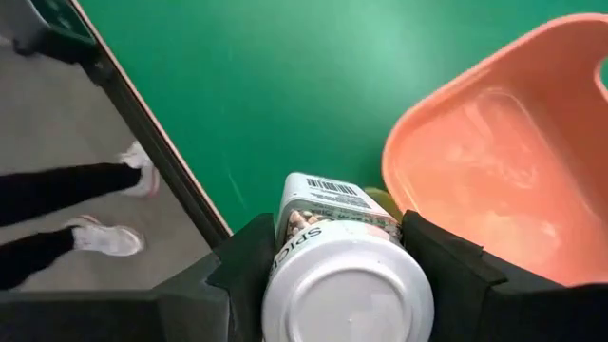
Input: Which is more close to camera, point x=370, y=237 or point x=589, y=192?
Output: Point x=370, y=237.
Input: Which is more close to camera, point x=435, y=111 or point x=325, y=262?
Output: Point x=325, y=262.
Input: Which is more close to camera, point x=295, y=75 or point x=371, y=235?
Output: Point x=371, y=235.
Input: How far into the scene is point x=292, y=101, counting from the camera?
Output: Approximately 25.3 centimetres.
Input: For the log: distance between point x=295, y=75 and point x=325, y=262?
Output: Approximately 20.2 centimetres.
